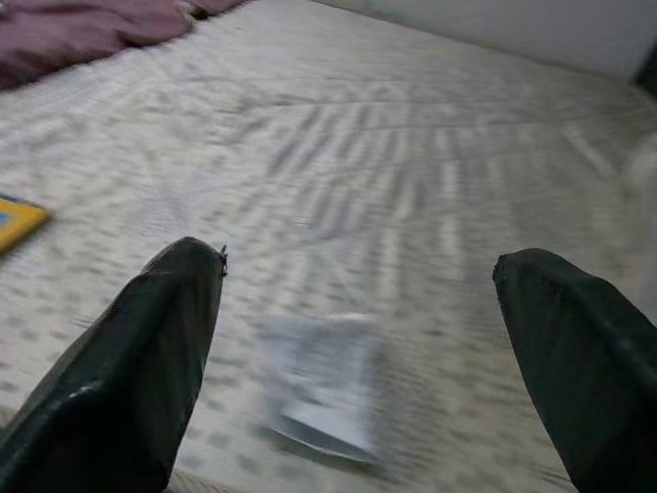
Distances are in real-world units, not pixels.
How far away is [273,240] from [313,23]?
85.2 centimetres

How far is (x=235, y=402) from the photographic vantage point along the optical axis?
0.816 ft

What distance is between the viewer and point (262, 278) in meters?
0.330

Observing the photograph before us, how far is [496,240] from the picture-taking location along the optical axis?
1.438 ft

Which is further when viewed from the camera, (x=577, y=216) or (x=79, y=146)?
(x=577, y=216)

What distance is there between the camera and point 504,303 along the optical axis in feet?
0.332

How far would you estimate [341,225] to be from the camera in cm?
40.5

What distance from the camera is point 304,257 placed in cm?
36.0

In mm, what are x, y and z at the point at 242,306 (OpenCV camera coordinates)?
(-62, 45, 305)

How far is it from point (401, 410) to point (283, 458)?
8.0cm

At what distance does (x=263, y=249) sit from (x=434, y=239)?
173 millimetres

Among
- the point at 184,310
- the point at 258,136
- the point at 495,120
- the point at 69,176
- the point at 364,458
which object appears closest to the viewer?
the point at 184,310

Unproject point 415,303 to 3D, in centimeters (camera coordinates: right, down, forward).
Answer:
(7.2, 4.8, 34.1)

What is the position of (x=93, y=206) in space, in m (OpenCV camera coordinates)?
(-0.203, -0.033, 0.362)

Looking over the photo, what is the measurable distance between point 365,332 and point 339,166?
0.860 feet

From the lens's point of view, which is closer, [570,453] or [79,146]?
[570,453]

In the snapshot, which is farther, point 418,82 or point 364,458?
point 418,82

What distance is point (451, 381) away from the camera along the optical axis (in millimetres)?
288

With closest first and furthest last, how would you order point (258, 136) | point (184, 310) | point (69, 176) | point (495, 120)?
1. point (184, 310)
2. point (69, 176)
3. point (258, 136)
4. point (495, 120)

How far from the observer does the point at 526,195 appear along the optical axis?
53.4cm

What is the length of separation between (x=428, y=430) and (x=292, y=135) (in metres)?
0.394

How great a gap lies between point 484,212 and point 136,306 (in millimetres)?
467

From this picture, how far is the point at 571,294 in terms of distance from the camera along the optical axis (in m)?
0.073
